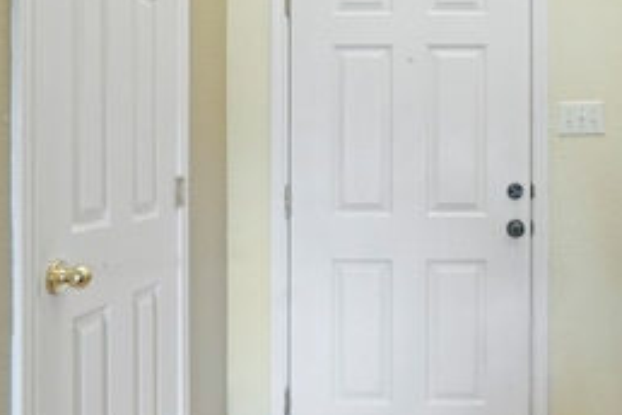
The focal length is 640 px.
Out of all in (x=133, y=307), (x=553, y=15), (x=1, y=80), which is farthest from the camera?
(x=553, y=15)

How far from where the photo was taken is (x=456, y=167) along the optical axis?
2.27 meters

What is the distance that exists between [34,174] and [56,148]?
0.10 metres

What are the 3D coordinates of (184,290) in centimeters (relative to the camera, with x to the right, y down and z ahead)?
(-35, 24, 198)

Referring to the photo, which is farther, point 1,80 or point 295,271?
point 295,271

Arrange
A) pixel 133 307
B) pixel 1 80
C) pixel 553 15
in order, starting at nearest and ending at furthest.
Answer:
pixel 1 80 < pixel 133 307 < pixel 553 15

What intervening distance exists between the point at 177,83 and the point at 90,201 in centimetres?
60

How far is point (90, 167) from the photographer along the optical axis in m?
1.47

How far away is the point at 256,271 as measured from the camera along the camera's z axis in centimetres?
245

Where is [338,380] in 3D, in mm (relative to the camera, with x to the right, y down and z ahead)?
(126, 630, 2396)

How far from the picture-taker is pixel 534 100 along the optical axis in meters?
2.21

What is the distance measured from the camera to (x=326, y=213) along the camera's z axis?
2.37 metres

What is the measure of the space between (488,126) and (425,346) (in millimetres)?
837

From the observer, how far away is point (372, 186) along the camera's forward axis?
233 centimetres

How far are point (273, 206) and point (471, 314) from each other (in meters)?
0.83

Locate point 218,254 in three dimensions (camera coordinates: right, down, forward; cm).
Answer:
(-30, 16, 234)

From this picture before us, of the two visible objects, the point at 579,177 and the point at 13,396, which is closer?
the point at 13,396

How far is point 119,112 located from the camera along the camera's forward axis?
1586mm

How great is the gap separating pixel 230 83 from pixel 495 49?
98 cm

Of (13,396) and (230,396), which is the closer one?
(13,396)

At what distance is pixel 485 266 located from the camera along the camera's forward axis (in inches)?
89.6

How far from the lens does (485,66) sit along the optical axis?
7.32 feet

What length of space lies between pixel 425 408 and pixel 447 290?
0.44 meters
